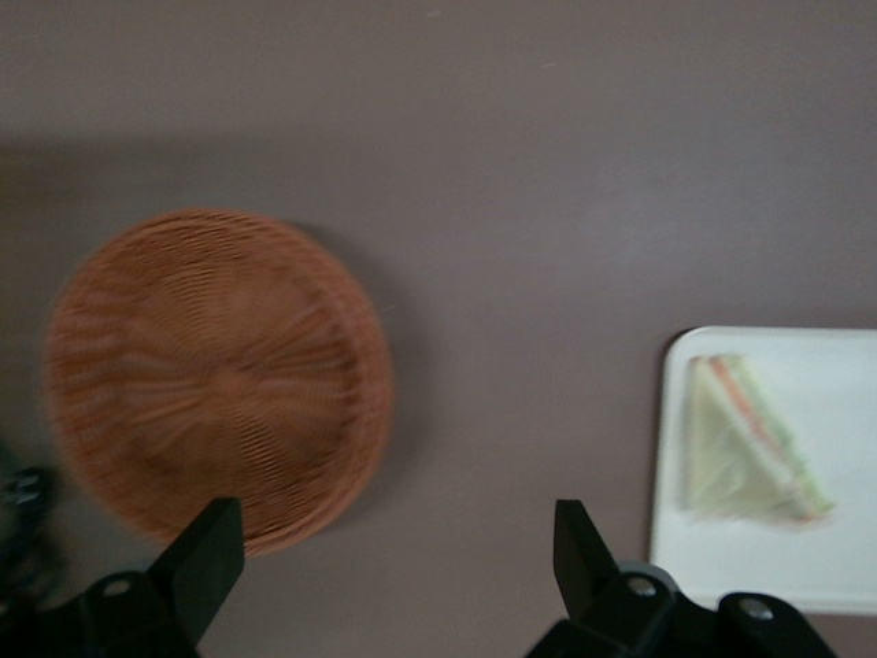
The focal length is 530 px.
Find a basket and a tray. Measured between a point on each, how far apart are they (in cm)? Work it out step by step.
Basket: at (219, 372), depth ≈ 47.9 cm
Tray: at (824, 576), depth ≈ 49.6 cm
Offset across the image ≈ 59.1 cm
Depth offset = 49.6 - 47.9 = 1.7 cm
Total distance = √(offset across the image² + depth offset²) = √(59.1² + 1.7²) = 59.1 cm
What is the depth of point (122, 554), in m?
0.513
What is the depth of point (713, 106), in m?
0.454
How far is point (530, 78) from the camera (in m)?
0.455
